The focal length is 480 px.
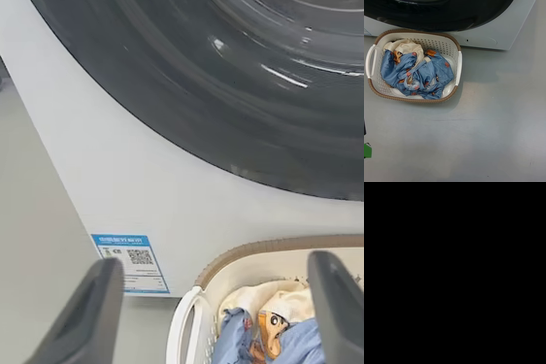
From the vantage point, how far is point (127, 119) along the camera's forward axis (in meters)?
0.421

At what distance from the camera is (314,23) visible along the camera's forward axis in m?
0.362

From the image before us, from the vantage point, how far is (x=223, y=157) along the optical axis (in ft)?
1.255

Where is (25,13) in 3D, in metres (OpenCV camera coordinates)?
(-0.115, -0.126, 0.371)

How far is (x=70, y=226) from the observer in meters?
0.760

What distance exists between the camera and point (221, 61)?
349 millimetres

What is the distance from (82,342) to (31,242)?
699 mm

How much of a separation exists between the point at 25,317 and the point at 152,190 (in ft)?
0.988

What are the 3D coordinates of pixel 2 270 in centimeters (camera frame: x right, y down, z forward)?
(-26.2, 13.1, 71.3)

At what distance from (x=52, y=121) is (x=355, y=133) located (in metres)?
0.260

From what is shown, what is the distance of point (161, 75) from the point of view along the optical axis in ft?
1.165

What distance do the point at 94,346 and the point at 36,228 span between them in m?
0.719

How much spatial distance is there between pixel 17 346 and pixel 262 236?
0.351 m

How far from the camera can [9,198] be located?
0.846m

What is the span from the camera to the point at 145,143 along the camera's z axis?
43.4 centimetres

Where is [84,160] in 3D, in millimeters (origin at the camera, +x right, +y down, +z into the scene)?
(-90, -20, 463)

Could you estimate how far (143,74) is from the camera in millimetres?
356

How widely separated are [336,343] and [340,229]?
38.8 cm
